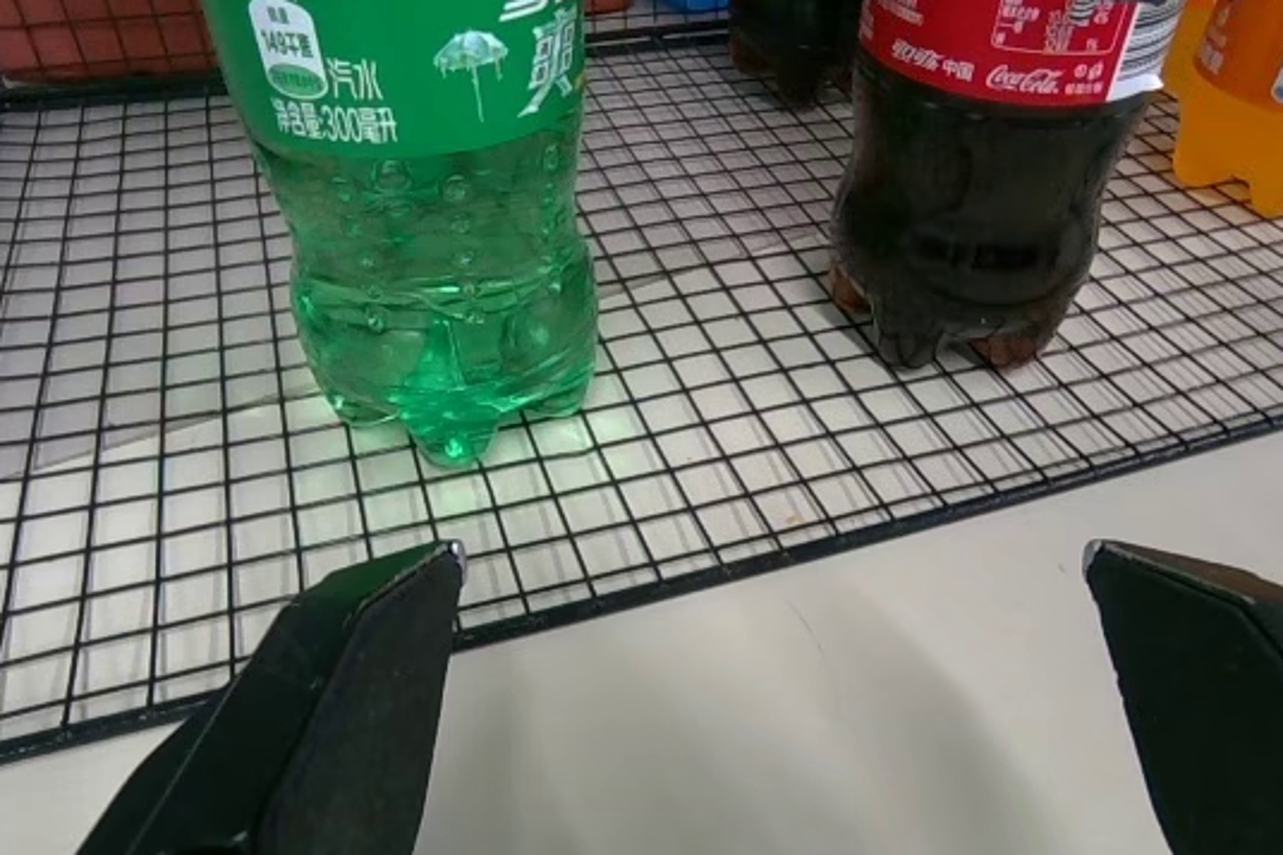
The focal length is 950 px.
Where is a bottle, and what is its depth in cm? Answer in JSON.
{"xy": [1006, 63], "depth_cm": 17.1}
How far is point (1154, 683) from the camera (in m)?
0.09
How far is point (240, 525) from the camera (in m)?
0.19
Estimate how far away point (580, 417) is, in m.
0.21
